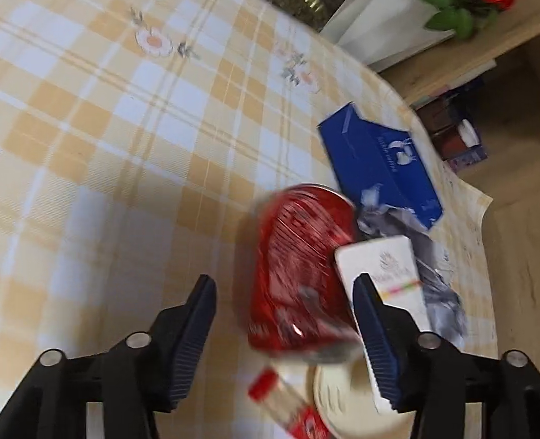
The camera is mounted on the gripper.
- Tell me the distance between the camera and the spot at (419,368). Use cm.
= 7.0
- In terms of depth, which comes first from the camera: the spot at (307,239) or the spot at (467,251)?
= spot at (307,239)
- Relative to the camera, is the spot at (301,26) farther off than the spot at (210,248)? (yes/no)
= Yes
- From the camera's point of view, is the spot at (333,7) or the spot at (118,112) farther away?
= spot at (333,7)
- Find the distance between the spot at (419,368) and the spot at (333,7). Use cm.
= 70.2
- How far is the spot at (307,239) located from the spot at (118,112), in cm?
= 13.0
